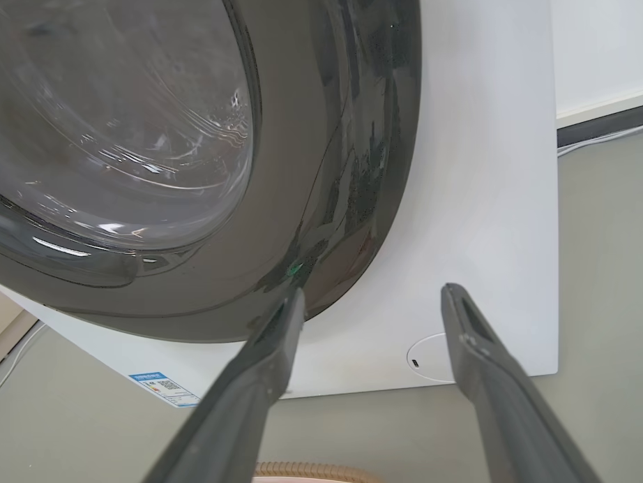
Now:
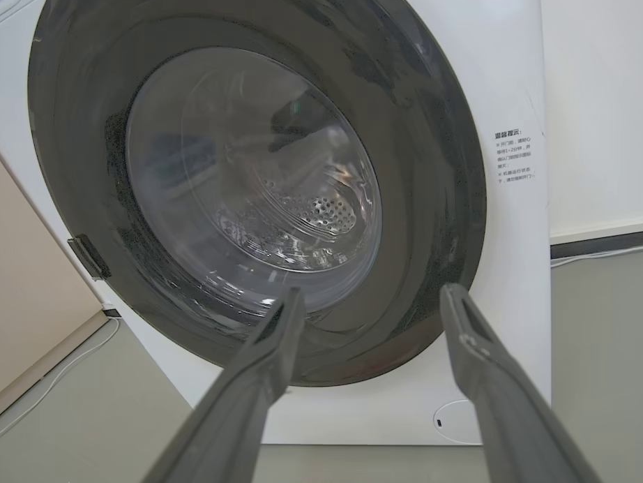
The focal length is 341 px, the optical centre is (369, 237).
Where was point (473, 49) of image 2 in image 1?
out of view
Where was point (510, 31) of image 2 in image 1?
out of view
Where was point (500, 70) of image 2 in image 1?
out of view
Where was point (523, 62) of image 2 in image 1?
out of view
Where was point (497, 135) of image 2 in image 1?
out of view
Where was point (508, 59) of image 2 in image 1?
out of view
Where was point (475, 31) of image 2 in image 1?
out of view
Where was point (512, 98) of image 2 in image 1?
out of view
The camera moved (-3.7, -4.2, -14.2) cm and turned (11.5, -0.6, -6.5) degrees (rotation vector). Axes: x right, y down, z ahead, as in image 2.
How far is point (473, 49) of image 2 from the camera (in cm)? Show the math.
Match in image 1: out of view, so can't triangulate
Depth by eye: about 24.3 cm
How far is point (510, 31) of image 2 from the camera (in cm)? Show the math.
Match in image 1: out of view, so can't triangulate
Depth by eye: about 23.4 cm
